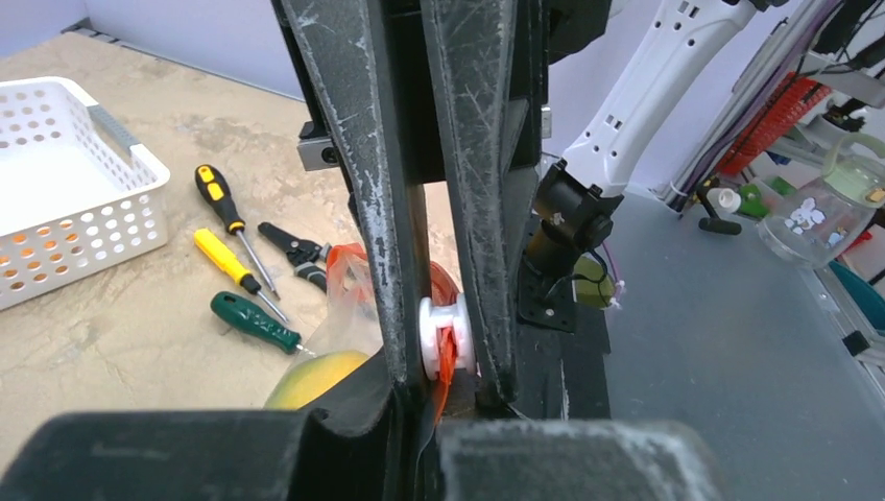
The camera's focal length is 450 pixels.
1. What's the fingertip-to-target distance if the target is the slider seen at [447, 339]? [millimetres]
69mm.
